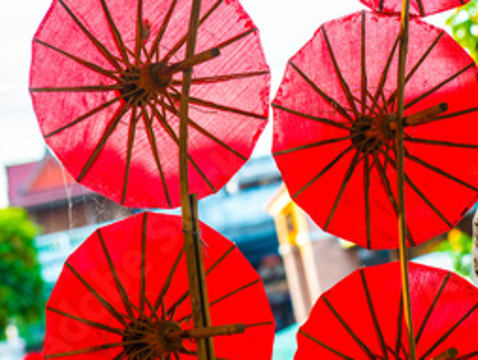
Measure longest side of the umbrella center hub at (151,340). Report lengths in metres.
Estimated 0.11m.

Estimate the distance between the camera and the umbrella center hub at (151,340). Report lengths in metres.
Roughly 2.88m.

